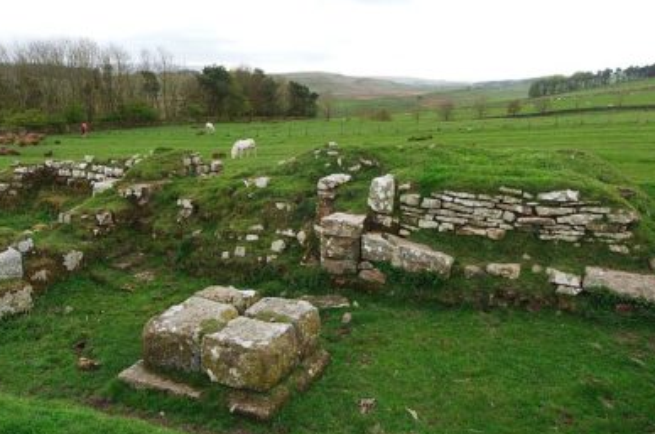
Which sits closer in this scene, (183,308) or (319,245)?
(183,308)

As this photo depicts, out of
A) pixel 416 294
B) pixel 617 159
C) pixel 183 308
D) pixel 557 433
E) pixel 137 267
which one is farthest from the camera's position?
pixel 617 159

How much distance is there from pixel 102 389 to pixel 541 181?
9.03m

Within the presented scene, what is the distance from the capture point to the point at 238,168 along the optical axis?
70.4 feet

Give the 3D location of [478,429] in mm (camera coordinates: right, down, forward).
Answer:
(1922, 2691, 6910)

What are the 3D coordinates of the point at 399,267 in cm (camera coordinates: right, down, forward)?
(146, 101, 1086)

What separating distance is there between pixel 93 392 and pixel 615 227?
993cm

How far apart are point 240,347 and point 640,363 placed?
600 cm

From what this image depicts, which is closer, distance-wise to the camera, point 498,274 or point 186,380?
point 186,380

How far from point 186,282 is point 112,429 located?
5.76 meters

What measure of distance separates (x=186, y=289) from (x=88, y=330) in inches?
87.4

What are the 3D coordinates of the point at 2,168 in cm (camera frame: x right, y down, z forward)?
(-1277, -195, 2047)

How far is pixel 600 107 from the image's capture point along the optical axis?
58.7 meters

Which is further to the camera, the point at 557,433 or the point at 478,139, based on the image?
the point at 478,139

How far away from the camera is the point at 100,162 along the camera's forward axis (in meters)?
19.1

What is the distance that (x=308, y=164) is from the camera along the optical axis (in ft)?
47.9

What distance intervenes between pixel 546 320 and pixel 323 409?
456 cm

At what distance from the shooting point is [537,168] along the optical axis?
1270 cm

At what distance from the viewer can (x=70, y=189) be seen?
60.6 ft

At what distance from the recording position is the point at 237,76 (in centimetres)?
6500

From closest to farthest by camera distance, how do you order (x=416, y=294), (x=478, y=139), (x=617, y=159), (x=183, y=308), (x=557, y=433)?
(x=557, y=433) → (x=183, y=308) → (x=416, y=294) → (x=617, y=159) → (x=478, y=139)

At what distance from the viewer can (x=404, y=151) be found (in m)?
14.7

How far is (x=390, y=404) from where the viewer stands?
7.48 meters
